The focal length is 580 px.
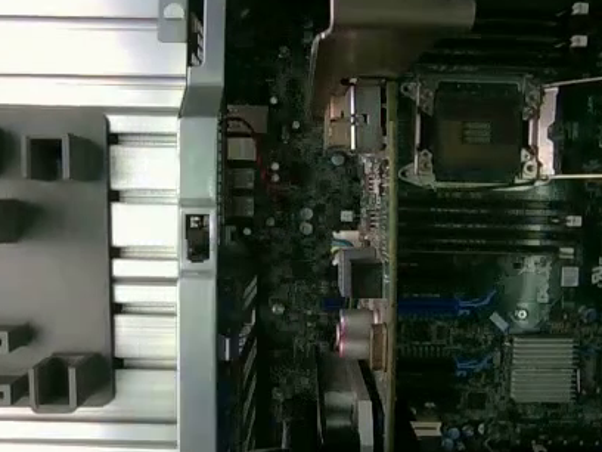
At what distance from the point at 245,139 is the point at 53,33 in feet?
0.55

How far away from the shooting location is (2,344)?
0.39m

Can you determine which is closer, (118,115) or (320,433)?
(320,433)

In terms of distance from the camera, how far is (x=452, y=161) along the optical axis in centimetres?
38.5

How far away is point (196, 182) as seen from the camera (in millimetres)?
241

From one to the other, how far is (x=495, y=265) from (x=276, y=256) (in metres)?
0.15

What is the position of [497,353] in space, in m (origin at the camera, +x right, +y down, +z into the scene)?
(0.134, 0.087, 0.388)

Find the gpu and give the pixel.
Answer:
(375, 327)

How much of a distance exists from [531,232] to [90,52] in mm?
326

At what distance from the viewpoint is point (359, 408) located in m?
0.13

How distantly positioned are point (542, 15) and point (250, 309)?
26.8 cm

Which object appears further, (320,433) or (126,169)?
(126,169)

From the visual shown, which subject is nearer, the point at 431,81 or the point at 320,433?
the point at 320,433

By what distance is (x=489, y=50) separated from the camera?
38.2cm

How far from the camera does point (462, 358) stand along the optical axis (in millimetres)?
389

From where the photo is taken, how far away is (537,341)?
385 millimetres

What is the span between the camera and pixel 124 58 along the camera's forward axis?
40.8cm

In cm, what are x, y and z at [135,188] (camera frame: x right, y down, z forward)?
(-11.6, -2.6, 41.1)
